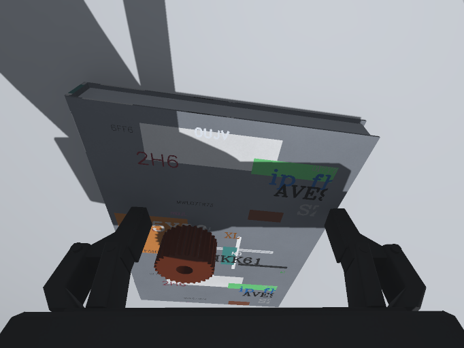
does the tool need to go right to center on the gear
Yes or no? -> no
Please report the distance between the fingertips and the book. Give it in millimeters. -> 23
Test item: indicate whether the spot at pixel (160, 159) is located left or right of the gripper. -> left
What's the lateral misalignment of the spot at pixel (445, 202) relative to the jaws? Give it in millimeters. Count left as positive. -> -143
